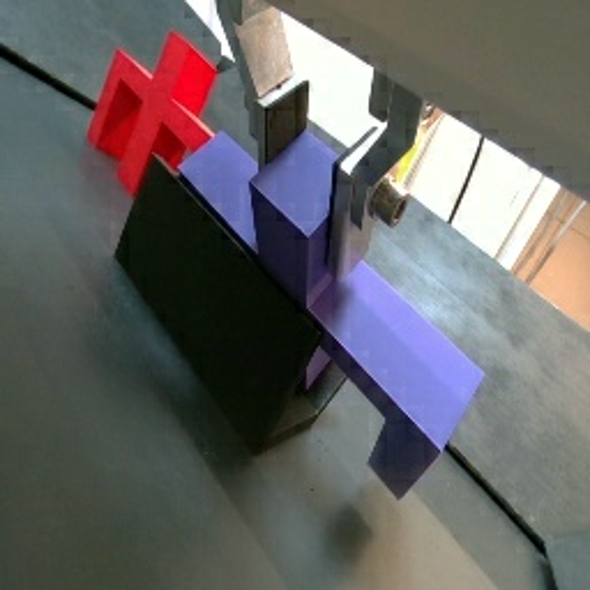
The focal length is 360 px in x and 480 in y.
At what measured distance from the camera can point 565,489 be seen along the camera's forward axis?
0.308 m

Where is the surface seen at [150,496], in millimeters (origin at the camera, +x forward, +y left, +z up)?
(107, 41, -45)

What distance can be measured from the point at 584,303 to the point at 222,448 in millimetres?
2492

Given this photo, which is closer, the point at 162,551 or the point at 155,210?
the point at 162,551

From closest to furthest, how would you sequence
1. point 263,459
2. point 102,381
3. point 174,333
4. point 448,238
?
point 102,381 → point 263,459 → point 174,333 → point 448,238

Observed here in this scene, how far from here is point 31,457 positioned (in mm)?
93

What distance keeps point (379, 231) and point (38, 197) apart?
355 millimetres

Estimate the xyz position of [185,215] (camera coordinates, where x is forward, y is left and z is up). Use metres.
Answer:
(0.176, 0.050, 0.030)

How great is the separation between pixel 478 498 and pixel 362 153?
0.268m

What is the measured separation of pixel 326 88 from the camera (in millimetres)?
785

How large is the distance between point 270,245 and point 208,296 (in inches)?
1.60

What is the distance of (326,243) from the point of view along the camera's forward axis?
0.134 meters

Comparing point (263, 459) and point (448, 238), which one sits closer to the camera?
point (263, 459)

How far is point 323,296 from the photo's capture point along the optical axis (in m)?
0.151

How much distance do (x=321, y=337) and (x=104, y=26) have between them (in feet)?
1.511

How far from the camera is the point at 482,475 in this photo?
1.023 feet

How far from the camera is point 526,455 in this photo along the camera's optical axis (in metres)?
0.321

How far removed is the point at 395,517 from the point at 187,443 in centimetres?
11.6

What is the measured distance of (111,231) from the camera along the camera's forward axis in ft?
0.726

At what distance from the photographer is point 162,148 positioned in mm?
295

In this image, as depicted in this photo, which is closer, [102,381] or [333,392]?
[102,381]

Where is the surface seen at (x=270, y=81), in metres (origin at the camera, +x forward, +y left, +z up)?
(0.128, 0.006, 0.058)

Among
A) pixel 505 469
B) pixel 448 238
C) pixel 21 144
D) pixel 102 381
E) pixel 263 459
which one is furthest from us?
pixel 448 238
